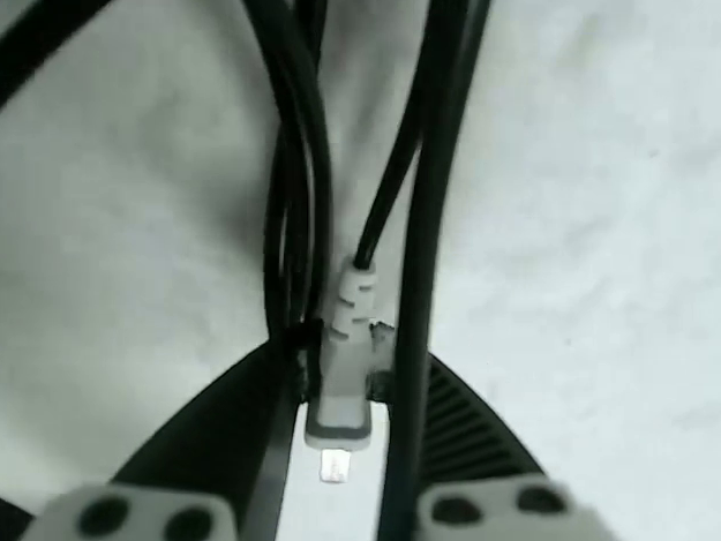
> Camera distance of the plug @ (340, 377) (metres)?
About 0.115 metres
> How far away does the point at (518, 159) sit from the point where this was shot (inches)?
About 4.1 inches
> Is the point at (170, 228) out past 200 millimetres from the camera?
Nope
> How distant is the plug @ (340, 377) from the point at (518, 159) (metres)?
About 0.059 metres
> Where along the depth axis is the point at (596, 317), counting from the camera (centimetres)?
About 12.5 centimetres
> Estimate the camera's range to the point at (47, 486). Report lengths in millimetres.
About 190 millimetres
